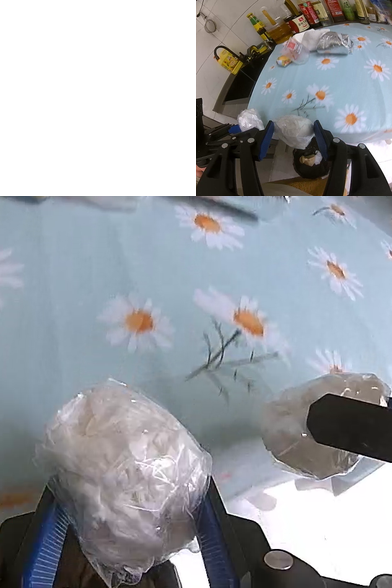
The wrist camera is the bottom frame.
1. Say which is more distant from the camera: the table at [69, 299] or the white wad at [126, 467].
The table, I'd say.
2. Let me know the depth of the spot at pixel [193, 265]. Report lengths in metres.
That's 0.249 m.
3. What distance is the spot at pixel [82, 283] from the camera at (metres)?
I'd estimate 0.203 m.
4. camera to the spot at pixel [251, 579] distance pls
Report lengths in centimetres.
The camera is 7.7 cm from the spot at pixel [251, 579].
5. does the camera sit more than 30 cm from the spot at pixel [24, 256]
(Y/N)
N
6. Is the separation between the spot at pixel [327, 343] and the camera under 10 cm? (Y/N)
N
